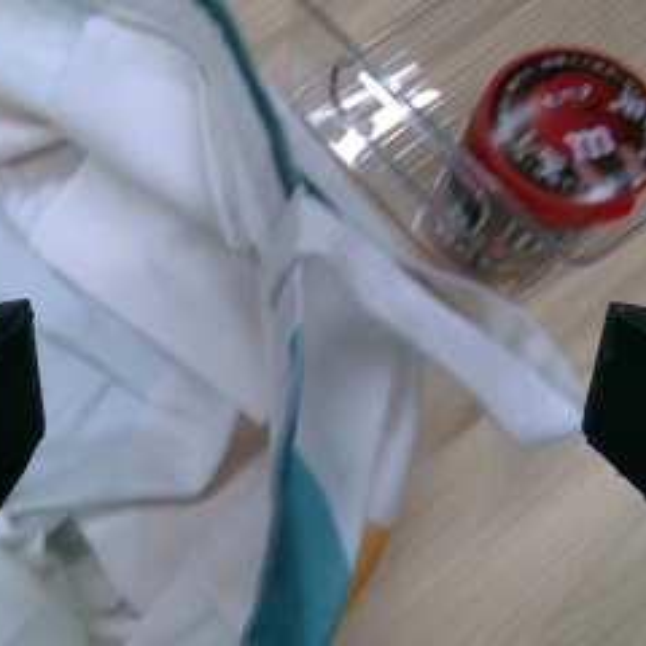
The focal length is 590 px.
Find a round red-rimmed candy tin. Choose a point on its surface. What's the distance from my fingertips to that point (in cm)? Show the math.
Where the fingertips would meet: pixel (324, 333), depth ≈ 11.2 cm
Round red-rimmed candy tin: pixel (566, 130), depth ≈ 19.8 cm
Ahead = object depth − fingertip depth = 19.8 − 11.2 = 8.6 cm
Right of the fingertips ≈ 9.0 cm
Down from the fingertips ≈ -6.8 cm
Total distance = √(ahead² + right² + down²) = √(8.6² + 9.0² + (-6.8)²) = 14.2 cm
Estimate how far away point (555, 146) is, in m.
0.197
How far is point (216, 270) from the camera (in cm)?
26.2
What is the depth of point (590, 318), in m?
0.264
